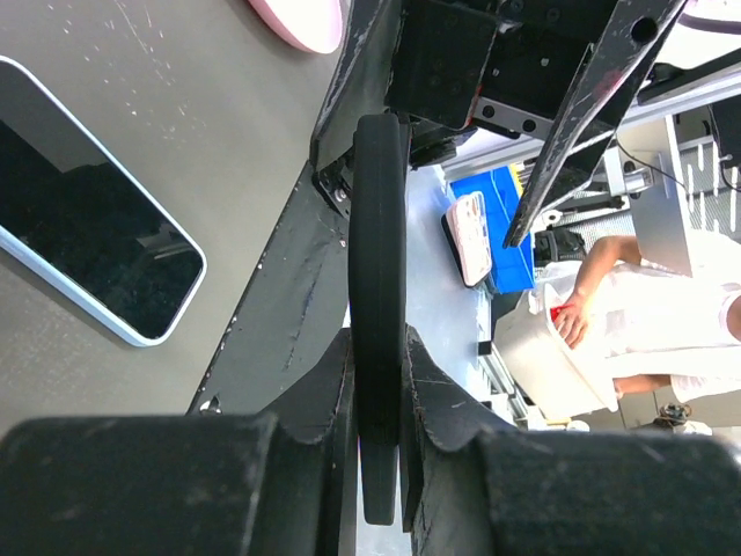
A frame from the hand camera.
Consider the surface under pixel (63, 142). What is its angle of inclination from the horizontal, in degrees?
Approximately 2 deg

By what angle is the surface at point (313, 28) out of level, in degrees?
Approximately 20 deg

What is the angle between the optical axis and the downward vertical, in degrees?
Approximately 63 deg

